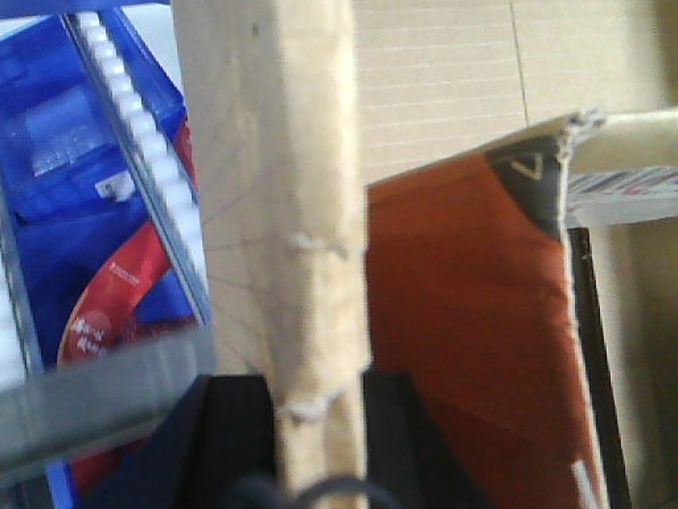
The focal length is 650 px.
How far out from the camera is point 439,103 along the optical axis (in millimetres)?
298

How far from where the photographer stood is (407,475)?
0.082 m

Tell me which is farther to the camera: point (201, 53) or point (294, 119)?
point (201, 53)

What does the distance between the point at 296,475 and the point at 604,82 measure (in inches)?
11.90

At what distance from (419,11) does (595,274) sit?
5.83 inches

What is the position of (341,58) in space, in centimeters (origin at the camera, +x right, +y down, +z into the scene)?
(0.0, -2.2, 7.4)

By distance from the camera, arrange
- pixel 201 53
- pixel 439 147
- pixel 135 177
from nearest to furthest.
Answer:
1. pixel 201 53
2. pixel 439 147
3. pixel 135 177

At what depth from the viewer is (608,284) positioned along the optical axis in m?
0.323

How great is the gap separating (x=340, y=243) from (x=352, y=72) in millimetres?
20

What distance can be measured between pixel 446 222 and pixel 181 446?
8.7cm

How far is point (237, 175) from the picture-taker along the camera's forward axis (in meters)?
0.105

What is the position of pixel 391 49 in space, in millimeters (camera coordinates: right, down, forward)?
(24, -92, 292)

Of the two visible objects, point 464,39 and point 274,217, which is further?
point 464,39

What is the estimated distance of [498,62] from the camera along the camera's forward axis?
1.019 feet

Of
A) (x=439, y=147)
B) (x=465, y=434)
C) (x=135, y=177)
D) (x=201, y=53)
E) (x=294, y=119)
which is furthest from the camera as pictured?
(x=135, y=177)

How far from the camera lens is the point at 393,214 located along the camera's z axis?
0.179m

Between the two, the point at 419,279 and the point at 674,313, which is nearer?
the point at 419,279

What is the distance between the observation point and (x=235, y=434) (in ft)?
0.296

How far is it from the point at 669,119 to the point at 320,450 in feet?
0.348

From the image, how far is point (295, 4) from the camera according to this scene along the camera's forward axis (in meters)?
0.073

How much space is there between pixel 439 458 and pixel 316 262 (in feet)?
0.103

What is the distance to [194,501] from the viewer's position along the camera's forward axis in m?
0.080

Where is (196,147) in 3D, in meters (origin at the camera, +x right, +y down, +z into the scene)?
(-0.037, -0.028, 0.168)
